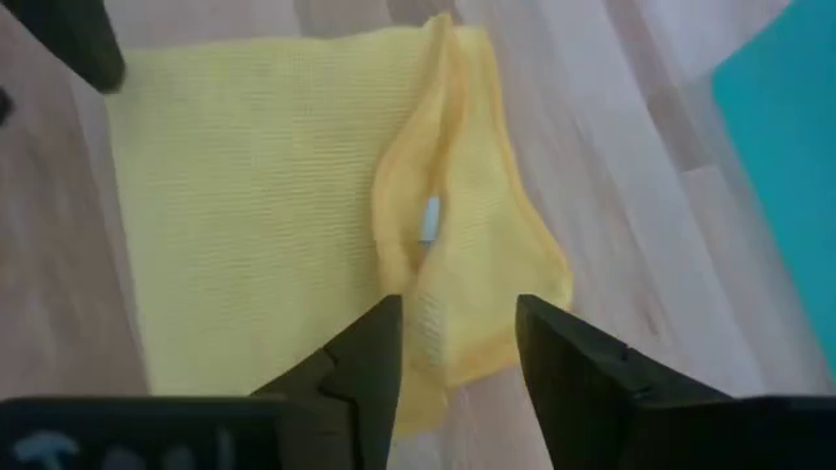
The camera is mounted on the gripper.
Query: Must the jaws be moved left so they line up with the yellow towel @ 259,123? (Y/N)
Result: Y
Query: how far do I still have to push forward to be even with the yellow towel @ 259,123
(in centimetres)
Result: Something like 7.8 centimetres.
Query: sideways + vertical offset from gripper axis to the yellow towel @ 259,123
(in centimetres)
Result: Move 7.5 centimetres left and 3.9 centimetres up.
